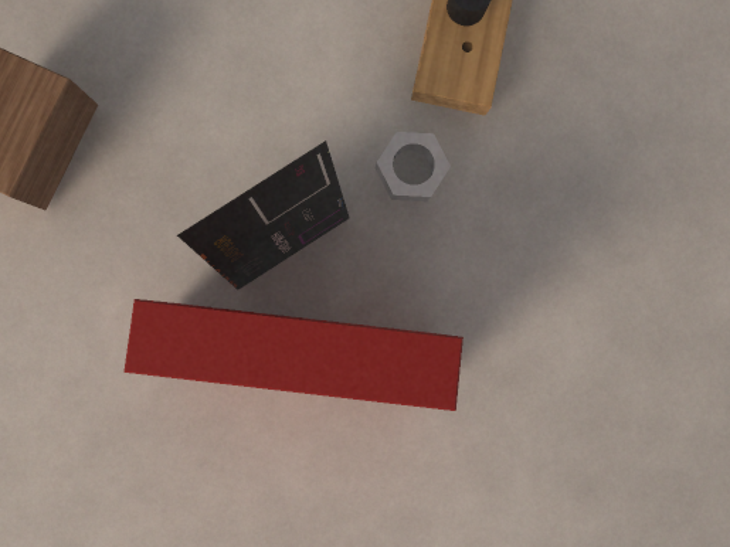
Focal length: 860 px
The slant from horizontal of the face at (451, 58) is 0 degrees.
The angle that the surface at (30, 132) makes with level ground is 1 degree.
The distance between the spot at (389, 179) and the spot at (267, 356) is 0.13 m.
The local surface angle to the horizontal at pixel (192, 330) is 0 degrees.
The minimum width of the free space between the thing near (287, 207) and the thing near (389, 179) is 0.02 m.
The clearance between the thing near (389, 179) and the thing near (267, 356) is 0.07 m.
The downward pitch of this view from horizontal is 86 degrees.
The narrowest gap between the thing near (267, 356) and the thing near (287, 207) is 0.01 m.
